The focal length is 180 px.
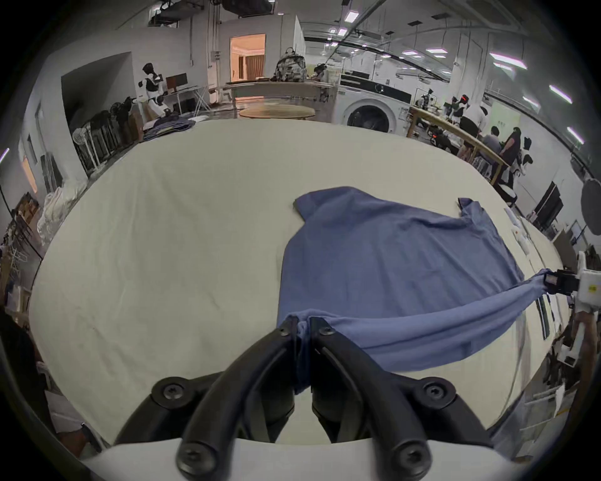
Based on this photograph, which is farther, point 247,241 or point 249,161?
point 249,161

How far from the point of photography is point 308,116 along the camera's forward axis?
1314 millimetres

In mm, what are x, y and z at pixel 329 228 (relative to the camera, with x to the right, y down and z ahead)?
(47, -20, 287)

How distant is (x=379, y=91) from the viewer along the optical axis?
921mm

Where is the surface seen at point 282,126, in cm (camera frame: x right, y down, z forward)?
(-7.8, -48.5, 65.3)

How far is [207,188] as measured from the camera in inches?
13.27

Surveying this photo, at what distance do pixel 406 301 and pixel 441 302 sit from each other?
7.6 cm

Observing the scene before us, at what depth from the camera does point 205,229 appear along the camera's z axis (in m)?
0.271

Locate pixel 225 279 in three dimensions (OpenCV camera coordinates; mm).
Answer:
(-102, 52, 224)

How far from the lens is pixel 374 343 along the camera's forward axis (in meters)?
0.155

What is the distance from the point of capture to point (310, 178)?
390mm

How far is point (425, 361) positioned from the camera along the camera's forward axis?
0.466ft

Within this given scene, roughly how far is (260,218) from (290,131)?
1.630 feet

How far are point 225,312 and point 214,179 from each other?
0.969 ft

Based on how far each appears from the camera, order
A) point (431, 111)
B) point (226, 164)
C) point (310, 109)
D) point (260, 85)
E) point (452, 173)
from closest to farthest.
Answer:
point (226, 164) → point (452, 173) → point (260, 85) → point (310, 109) → point (431, 111)

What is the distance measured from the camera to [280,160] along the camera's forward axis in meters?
0.434

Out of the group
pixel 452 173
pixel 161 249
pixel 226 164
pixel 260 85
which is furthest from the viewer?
pixel 260 85

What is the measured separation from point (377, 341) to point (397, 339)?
25 millimetres

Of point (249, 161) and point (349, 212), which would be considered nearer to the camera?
point (349, 212)

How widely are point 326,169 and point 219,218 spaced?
28.4cm

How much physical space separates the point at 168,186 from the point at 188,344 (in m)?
0.353

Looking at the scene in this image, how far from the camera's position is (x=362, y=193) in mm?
322

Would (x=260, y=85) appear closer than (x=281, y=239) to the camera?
No
